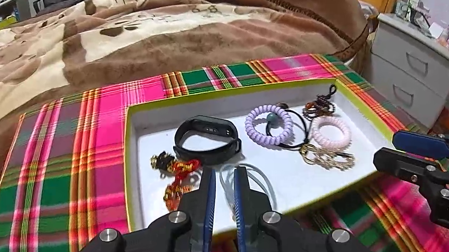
> Do you know how wide the jewelry @ (261, 139) is? In inches, please.
2.0 in
> Order the jewelry @ (261, 139) and the tray by distance to the camera: which is closest?
the tray
